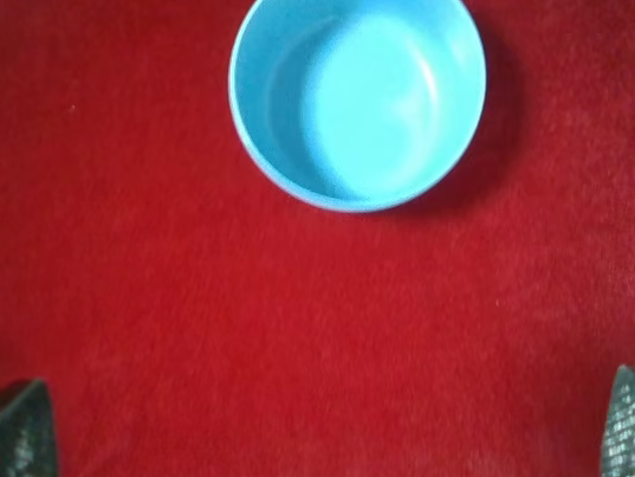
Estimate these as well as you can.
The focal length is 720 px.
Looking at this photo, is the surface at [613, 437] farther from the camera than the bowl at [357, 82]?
no

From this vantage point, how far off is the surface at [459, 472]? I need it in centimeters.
36.9 cm

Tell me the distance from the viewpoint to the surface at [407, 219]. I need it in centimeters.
37.5 cm

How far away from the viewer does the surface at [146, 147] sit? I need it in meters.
0.374 m

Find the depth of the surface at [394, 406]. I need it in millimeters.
370 mm

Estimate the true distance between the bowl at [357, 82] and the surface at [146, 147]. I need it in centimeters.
11.5 cm

